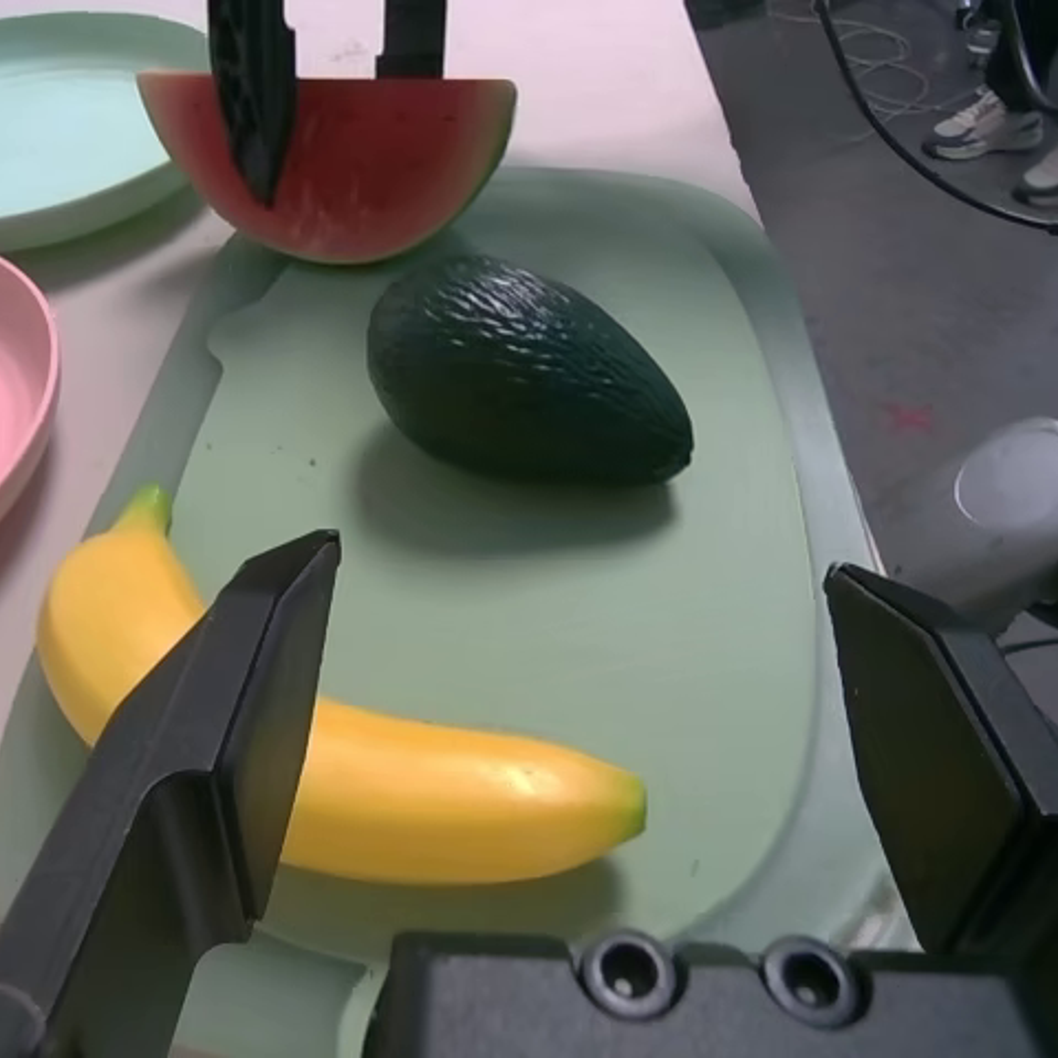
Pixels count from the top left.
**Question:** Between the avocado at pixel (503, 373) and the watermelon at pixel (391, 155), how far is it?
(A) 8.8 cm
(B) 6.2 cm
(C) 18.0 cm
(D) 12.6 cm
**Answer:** D

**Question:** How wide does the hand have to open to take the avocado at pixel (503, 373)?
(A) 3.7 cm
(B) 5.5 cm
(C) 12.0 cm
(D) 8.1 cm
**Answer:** B

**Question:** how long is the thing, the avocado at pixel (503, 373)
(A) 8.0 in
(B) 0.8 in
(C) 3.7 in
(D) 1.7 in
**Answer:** C

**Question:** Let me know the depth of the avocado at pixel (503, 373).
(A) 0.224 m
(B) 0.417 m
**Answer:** A

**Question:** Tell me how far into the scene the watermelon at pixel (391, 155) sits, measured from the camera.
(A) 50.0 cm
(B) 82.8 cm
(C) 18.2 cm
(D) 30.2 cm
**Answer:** D

